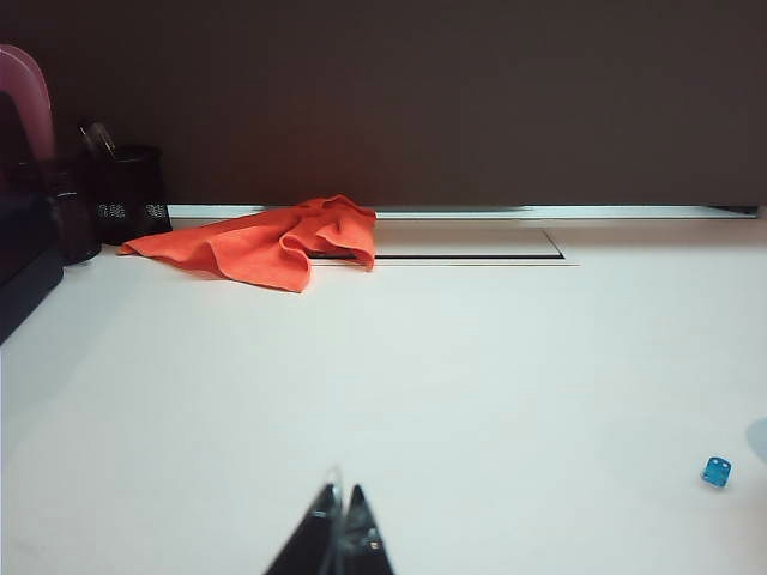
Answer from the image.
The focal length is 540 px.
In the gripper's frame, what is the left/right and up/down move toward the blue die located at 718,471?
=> right 19.4 centimeters, down 16.5 centimeters
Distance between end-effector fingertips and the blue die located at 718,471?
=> ~30.1 centimeters
